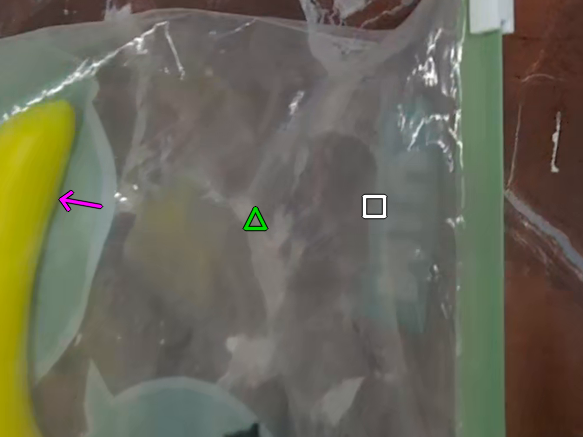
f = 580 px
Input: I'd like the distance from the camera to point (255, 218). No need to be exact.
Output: 22 cm
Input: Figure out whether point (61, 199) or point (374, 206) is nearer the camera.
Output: point (374, 206)
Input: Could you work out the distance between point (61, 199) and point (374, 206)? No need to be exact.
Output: 13 cm
